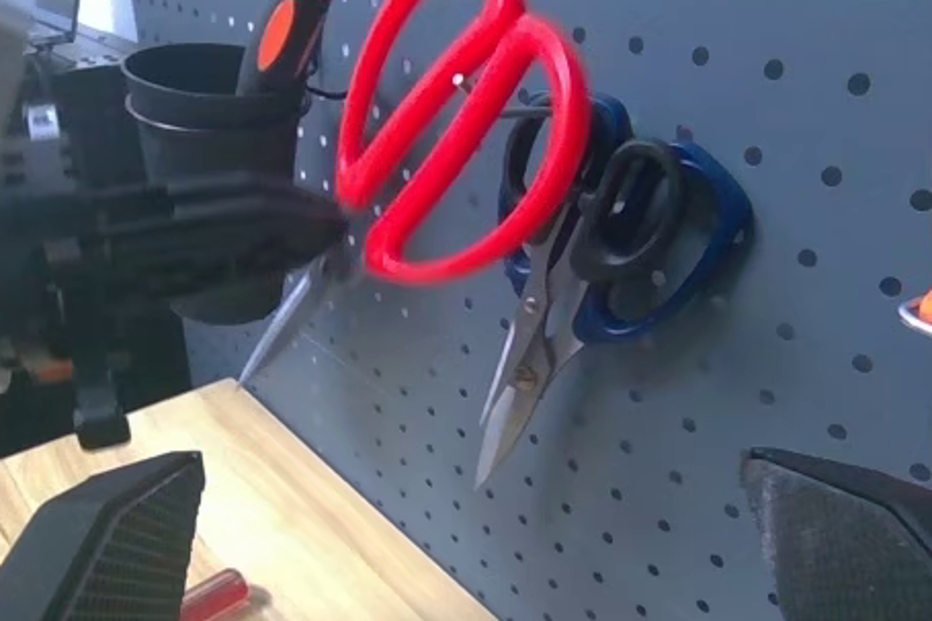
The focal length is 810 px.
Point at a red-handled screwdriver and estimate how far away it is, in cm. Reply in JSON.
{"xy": [287, 31], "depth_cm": 34.8}
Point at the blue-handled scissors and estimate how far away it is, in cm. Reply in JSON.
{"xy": [607, 244], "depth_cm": 26.2}
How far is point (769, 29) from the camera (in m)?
0.220
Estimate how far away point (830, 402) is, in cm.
24.3
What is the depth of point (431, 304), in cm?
40.3
